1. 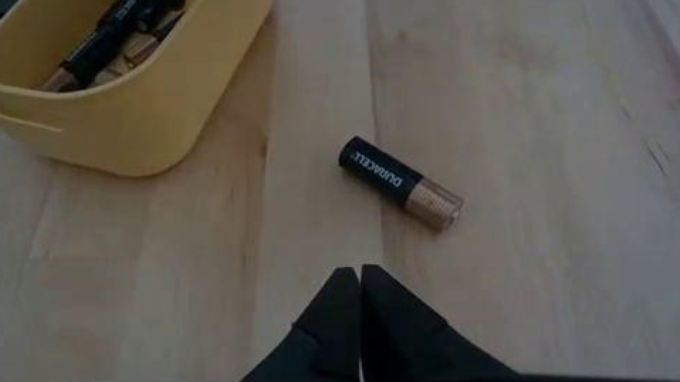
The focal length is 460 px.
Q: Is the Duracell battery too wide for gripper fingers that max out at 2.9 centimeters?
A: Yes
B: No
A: B: No
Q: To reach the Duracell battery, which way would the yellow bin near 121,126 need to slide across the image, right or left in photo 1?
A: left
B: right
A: B: right
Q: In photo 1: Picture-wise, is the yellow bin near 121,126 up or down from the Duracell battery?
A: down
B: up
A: B: up
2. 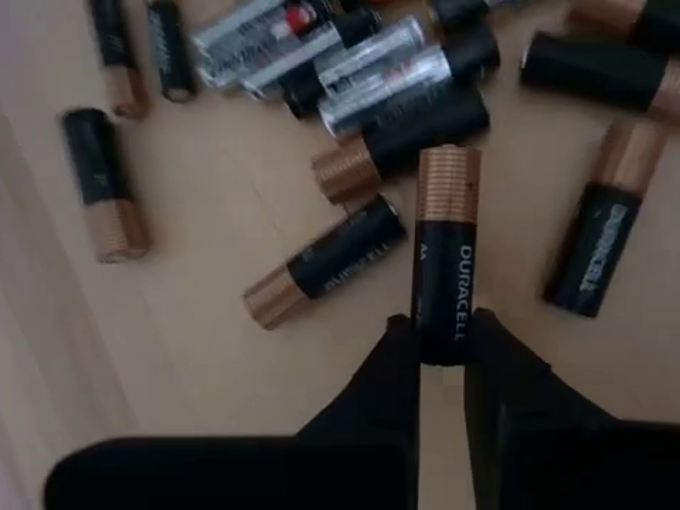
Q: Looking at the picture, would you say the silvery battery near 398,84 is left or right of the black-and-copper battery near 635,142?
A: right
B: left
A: B: left
